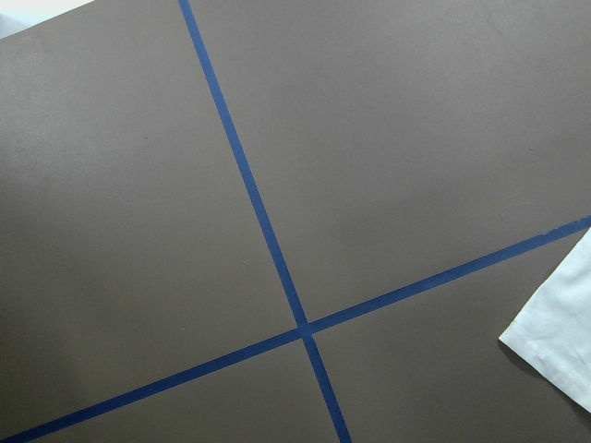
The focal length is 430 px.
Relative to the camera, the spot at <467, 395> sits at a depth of 37.2 centimeters.
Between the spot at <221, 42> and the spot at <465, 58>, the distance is 24.3 centimeters.
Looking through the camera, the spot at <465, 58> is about 41.6 centimeters away.
